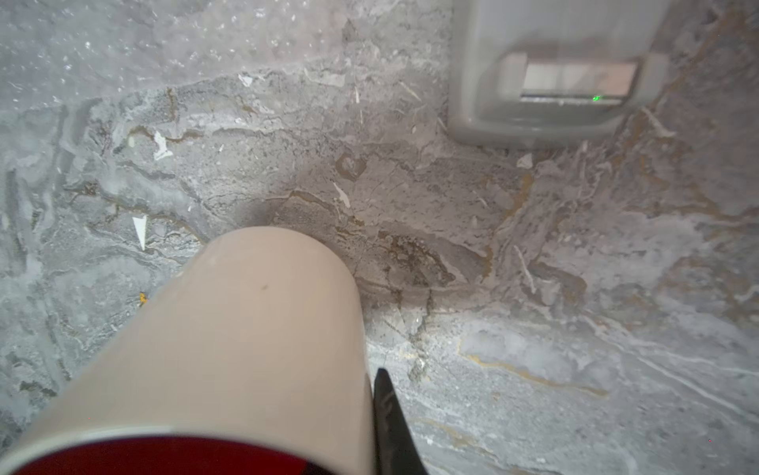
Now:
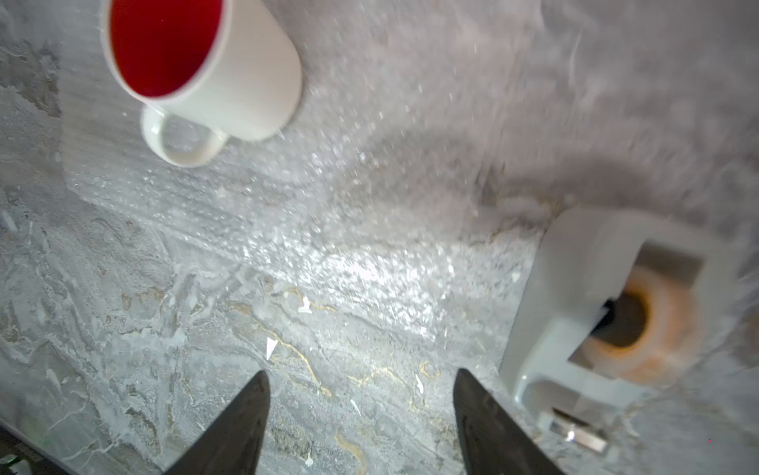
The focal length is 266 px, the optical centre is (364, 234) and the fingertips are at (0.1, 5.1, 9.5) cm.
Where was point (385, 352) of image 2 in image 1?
[284, 167]
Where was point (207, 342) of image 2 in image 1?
[67, 258]
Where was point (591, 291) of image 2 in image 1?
out of view
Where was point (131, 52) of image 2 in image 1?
out of view
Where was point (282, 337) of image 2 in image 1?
[149, 208]
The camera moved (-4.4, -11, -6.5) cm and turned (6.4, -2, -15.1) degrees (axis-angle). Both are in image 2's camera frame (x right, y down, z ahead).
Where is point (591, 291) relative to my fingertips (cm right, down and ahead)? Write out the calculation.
In image 1: out of view, so can't triangulate
Depth by eye ≈ 13.0 cm
Right of the camera ≈ 11.1 cm
Down from the camera ≈ 2.6 cm
Offset = (right, down, depth) - fingertips = (11.1, 2.6, 13.0) - (0.1, 5.1, 9.5) = (11.0, -2.5, 3.5) cm
Between the fingers? no
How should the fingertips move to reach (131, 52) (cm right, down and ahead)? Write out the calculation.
In image 1: out of view, so can't triangulate
Depth by eye ≈ 15.2 cm
Right of the camera ≈ -13.4 cm
Down from the camera ≈ -9.7 cm
Offset = (right, down, depth) - fingertips = (-13.4, -9.7, 15.2) - (0.1, 5.1, 9.5) = (-13.5, -14.8, 5.7) cm
Between the fingers? no
